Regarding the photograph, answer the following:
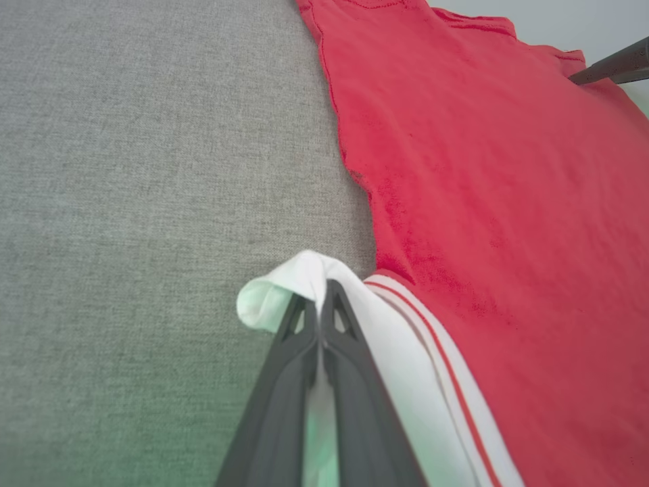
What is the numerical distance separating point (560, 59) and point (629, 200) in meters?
0.160

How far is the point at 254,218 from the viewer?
0.145 meters

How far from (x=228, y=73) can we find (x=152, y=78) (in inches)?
1.58

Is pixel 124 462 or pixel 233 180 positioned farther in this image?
pixel 233 180

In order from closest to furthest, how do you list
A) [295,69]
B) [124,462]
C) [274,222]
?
[124,462]
[274,222]
[295,69]

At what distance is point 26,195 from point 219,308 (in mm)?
92

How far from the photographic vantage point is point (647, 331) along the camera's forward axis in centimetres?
17.1

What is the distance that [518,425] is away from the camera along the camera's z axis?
0.130 meters

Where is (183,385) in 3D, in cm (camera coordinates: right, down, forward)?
(-4.9, 5.0, 11.6)

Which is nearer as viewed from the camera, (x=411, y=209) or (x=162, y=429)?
(x=162, y=429)

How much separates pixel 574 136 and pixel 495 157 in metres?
0.086

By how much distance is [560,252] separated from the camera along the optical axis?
0.179m

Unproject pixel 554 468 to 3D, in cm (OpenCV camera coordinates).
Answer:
(9.0, 8.8, 12.7)

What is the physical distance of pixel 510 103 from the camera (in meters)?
0.231

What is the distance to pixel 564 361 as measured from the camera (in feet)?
0.497

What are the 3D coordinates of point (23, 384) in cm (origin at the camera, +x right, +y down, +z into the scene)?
(-10.0, 4.7, 10.6)

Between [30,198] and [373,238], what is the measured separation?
0.144 m

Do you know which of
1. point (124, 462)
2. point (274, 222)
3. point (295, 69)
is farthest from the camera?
point (295, 69)

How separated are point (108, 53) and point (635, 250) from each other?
1.068 feet

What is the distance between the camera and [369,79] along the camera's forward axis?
201mm

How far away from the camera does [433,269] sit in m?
0.152

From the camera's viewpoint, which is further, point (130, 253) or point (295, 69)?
point (295, 69)

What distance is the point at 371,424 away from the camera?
58 millimetres
